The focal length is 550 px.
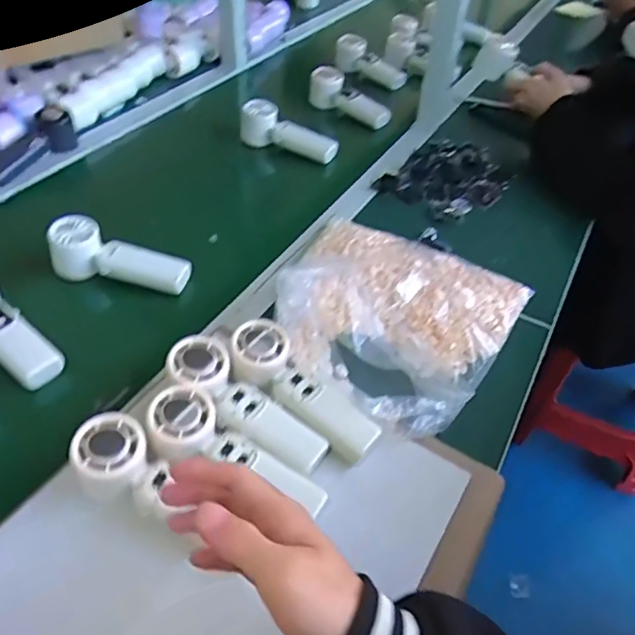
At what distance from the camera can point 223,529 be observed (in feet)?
0.97

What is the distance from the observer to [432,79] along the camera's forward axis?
961 mm

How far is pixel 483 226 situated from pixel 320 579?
0.60m

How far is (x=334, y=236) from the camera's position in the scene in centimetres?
71.0

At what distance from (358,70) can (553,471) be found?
968 mm

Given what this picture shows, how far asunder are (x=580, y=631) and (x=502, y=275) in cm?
81.2

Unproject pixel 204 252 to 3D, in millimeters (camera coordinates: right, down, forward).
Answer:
(-264, -153, 1279)

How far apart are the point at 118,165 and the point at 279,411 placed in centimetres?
83.4

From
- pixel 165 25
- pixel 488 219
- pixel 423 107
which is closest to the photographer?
pixel 488 219

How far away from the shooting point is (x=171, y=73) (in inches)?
42.02

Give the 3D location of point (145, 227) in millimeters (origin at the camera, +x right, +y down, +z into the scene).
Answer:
(-378, -197, 1204)

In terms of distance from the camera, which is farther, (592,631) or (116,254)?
(592,631)

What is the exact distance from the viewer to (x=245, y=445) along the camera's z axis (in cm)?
46.5

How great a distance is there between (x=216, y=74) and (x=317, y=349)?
75.8 cm

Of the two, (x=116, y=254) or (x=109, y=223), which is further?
(x=109, y=223)

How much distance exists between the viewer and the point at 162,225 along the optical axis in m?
1.23

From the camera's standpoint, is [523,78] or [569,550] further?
[569,550]

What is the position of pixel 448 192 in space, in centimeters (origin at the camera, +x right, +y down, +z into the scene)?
(19.9, -19.0, 83.3)

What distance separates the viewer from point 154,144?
1.14 metres

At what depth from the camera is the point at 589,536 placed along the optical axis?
1155 mm

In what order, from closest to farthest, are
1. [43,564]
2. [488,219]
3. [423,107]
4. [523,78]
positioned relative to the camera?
[43,564] < [488,219] < [523,78] < [423,107]

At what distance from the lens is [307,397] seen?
19.85 inches

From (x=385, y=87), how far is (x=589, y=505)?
99.1 cm
